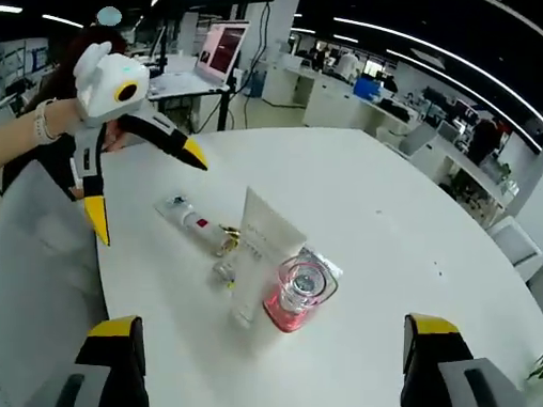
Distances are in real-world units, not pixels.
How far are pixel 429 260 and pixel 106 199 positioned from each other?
721 millimetres

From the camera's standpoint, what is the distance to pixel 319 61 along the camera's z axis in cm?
394.5

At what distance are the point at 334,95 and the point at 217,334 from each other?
2803 millimetres

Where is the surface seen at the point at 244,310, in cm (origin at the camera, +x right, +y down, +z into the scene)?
(-3.0, 11.6, 22.6)

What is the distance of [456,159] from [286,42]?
335.1cm

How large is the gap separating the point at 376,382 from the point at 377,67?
6.16 meters

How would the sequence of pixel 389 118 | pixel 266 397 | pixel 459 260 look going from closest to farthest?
pixel 266 397 < pixel 459 260 < pixel 389 118

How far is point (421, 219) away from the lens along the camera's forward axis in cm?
55.7

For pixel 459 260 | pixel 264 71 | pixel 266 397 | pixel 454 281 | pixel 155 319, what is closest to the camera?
pixel 266 397

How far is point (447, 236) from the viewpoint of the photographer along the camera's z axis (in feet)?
1.72

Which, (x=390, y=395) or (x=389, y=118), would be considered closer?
(x=390, y=395)

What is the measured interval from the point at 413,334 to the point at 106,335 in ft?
0.46

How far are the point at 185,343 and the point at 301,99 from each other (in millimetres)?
3972

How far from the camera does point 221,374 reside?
0.20m

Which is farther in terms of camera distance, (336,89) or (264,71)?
(264,71)

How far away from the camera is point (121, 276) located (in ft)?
0.87

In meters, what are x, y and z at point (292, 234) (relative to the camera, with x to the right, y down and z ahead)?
(0.014, 0.020, 0.148)

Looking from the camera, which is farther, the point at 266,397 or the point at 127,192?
the point at 127,192

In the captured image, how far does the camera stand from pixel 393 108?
83.12 inches

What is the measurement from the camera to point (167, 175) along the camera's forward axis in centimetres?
46.4

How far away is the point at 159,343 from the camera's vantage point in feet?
0.70

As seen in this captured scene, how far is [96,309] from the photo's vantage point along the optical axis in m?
0.23

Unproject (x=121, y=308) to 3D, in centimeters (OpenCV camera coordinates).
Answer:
(-20.2, 13.5, 23.0)
